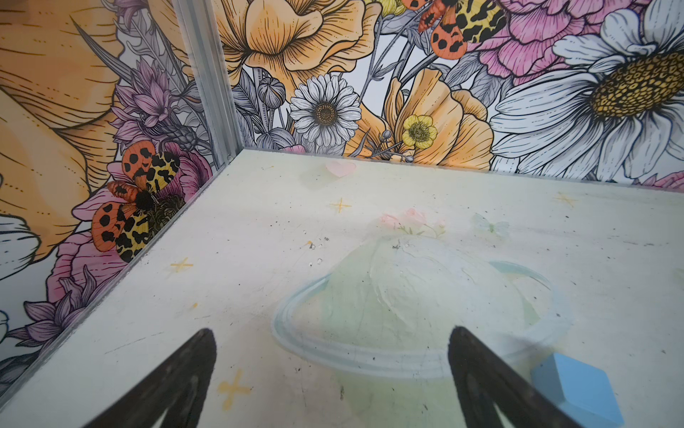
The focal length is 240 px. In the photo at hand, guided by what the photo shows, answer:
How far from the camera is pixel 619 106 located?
0.35m

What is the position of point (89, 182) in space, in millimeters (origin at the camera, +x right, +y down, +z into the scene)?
(-261, -23, 257)

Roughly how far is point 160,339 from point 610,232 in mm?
505

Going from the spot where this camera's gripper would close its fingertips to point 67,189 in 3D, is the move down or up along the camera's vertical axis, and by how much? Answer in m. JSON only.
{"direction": "up", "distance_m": 0.066}

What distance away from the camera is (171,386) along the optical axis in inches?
2.72

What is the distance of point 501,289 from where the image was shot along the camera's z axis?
9.38 inches

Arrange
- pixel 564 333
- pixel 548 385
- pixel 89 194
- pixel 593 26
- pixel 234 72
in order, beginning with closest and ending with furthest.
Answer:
1. pixel 548 385
2. pixel 564 333
3. pixel 89 194
4. pixel 593 26
5. pixel 234 72

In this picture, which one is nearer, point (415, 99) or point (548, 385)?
point (548, 385)

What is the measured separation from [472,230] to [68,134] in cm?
44.7

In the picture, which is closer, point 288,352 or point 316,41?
point 288,352

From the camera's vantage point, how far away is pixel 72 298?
0.828ft

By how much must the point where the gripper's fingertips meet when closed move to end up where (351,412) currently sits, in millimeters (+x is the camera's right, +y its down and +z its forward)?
(13, 82, 72)

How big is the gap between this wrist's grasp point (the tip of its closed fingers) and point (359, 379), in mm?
113

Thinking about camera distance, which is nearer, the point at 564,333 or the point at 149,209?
the point at 564,333

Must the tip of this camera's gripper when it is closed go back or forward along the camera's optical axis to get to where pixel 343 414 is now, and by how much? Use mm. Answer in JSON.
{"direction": "forward", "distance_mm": 71}

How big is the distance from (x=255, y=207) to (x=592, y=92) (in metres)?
0.51

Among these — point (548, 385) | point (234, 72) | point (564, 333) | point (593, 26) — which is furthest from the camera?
point (234, 72)

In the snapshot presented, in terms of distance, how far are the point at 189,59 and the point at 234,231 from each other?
0.28 m

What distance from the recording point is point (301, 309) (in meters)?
0.22

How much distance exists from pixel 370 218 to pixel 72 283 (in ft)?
1.09

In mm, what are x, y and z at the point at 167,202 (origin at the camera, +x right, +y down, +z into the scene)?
(-251, -5, 365)

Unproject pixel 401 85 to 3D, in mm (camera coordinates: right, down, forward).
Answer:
(109, -181, 386)

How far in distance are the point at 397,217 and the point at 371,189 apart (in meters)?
0.06

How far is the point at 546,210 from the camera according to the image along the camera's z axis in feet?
1.08

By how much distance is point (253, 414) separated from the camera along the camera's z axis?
6.47 inches

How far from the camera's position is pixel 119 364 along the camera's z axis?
18.5 cm

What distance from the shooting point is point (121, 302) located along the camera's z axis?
8.75 inches
